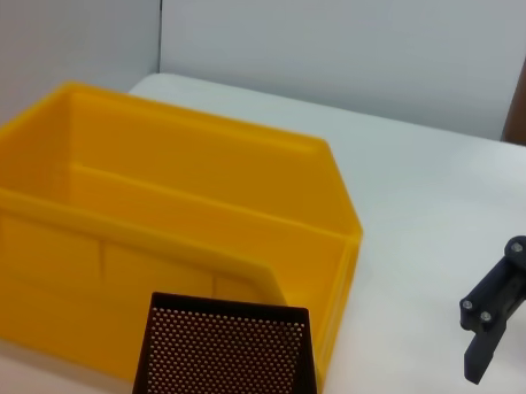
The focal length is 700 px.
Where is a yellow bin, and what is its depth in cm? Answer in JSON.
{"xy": [108, 199], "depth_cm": 49.5}
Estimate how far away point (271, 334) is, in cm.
32.0
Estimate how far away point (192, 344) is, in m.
0.33
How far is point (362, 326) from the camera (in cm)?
47.0
